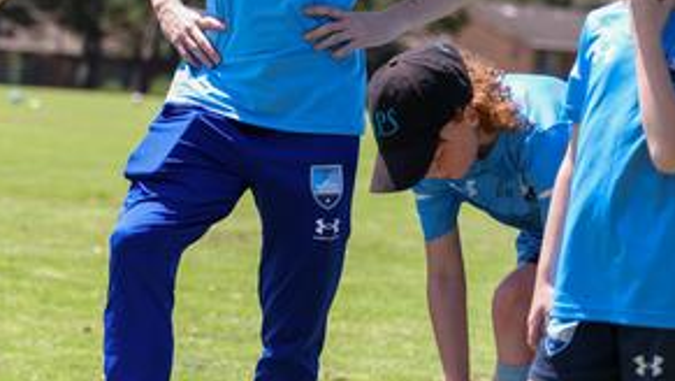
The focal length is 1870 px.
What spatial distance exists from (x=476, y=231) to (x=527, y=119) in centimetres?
1329

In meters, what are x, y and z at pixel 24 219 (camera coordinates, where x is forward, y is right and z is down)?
(16.82, -2.83, 0.26)

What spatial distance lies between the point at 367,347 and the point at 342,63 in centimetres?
496

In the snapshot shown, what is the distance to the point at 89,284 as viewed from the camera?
493 inches

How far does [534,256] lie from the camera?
18.9 ft

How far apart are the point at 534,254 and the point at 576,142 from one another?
110 cm

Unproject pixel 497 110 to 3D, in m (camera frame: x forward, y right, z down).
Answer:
(5.37, 0.46, -0.23)

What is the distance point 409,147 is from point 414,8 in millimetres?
738

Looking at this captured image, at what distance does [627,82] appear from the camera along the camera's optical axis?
457 cm

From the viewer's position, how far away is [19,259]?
13700 mm

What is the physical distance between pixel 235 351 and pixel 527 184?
4591 mm

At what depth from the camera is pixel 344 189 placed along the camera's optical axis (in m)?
5.66

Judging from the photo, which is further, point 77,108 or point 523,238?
point 77,108

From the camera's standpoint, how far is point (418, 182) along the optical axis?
538 centimetres

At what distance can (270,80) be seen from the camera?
5589 millimetres

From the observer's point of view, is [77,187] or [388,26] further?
[77,187]

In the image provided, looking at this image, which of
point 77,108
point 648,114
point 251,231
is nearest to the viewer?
point 648,114

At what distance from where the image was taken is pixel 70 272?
1309 cm

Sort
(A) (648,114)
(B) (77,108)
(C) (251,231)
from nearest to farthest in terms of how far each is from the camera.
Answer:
1. (A) (648,114)
2. (C) (251,231)
3. (B) (77,108)

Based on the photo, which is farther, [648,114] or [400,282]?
[400,282]

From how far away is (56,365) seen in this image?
358 inches

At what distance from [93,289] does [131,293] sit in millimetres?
6933

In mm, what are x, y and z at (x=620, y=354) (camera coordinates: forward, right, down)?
(4504, 676, 390)
